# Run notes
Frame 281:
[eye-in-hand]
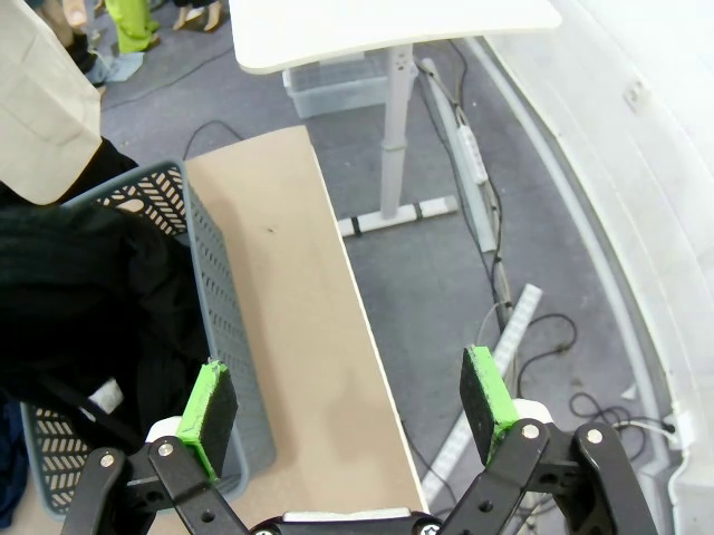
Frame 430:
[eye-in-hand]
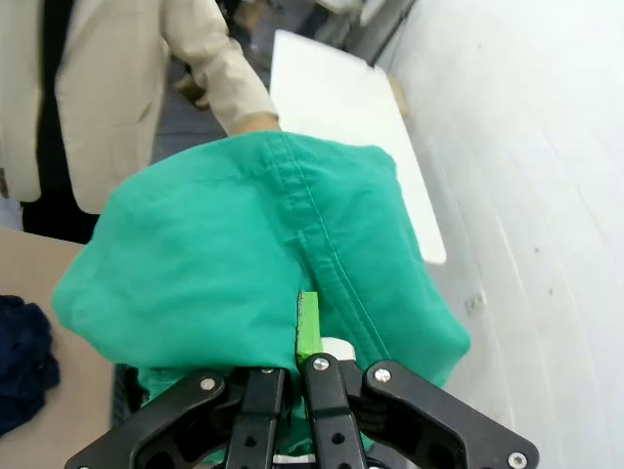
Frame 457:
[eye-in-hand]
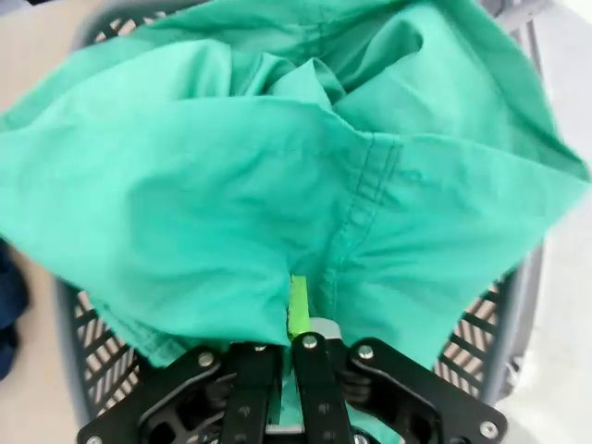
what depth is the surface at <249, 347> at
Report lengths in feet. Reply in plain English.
0.3 ft or so.

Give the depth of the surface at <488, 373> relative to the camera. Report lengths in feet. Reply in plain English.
Roughly 0.5 ft from the viewpoint.

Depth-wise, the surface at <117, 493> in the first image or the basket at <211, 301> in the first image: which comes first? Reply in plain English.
The surface at <117, 493> in the first image is closer to the camera.

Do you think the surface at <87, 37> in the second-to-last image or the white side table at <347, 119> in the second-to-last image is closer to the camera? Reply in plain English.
Pretty sure it's the surface at <87, 37> in the second-to-last image.

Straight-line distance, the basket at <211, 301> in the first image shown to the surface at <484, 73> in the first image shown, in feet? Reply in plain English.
Just about 5.9 ft.

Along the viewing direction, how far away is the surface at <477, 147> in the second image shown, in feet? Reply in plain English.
Roughly 5.7 ft from the viewpoint.

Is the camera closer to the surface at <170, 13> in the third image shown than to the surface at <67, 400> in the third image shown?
Yes

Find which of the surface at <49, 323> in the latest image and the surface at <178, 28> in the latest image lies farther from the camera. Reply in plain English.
The surface at <49, 323> in the latest image lies farther out.

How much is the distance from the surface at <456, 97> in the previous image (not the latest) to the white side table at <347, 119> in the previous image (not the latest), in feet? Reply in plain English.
Just about 3.2 ft.

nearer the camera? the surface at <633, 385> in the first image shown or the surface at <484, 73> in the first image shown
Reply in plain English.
The surface at <633, 385> in the first image shown is nearer the lens.

